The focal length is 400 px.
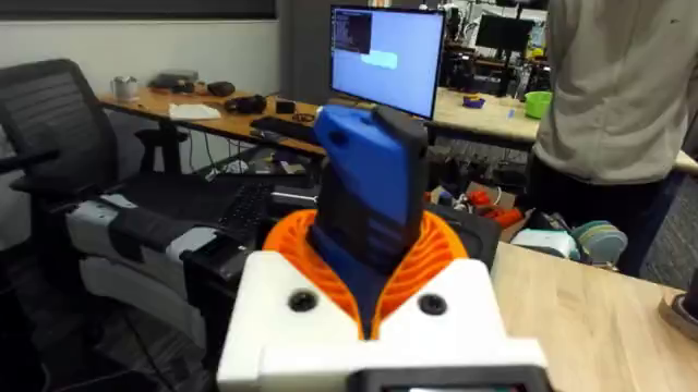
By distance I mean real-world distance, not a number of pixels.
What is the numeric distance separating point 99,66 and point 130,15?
33.3 centimetres

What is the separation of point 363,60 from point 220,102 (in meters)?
0.831

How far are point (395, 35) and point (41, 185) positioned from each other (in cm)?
127.9

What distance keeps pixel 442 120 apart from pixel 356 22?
2.470 feet

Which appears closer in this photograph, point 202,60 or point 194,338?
point 194,338

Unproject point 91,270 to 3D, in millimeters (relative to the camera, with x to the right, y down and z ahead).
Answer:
(-312, 96, 472)

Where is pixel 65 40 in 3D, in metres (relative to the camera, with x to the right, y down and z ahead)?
(-1.394, -0.725, 1.925)

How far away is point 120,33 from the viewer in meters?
2.140

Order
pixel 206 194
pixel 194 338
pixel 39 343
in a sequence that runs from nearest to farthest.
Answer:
1. pixel 194 338
2. pixel 206 194
3. pixel 39 343

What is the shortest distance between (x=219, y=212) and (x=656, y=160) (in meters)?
1.152

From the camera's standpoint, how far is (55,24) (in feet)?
6.133

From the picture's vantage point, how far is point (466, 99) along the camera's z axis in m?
2.389

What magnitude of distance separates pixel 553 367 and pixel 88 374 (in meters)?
1.649

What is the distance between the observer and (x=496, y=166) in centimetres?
280.9

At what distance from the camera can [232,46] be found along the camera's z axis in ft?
9.423

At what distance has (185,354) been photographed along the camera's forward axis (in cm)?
161.2

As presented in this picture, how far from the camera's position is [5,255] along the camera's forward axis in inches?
78.00

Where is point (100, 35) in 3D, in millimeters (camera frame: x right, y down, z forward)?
(-1310, -803, 2058)

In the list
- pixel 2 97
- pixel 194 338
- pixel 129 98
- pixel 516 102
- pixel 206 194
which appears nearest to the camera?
pixel 194 338

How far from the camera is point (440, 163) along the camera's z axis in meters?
2.649

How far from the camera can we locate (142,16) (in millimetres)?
2222

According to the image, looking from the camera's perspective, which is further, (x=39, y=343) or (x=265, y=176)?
(x=39, y=343)

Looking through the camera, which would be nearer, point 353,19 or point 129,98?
point 353,19
